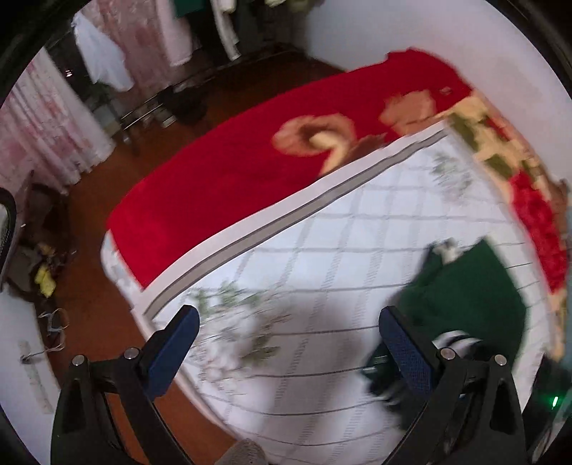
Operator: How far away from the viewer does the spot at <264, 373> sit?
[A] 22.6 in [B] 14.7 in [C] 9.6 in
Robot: C
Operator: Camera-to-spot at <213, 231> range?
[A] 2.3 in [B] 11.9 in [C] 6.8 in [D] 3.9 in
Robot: B
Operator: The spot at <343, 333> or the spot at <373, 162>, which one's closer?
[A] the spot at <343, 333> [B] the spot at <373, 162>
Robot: A
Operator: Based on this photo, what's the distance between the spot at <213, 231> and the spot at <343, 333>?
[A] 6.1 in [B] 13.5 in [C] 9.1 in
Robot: C
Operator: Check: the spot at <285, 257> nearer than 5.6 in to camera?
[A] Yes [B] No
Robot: B
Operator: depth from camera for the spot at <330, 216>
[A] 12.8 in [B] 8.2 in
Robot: A
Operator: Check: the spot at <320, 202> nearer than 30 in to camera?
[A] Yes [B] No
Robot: A
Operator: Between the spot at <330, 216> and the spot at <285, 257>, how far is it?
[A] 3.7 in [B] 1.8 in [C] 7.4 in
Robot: A
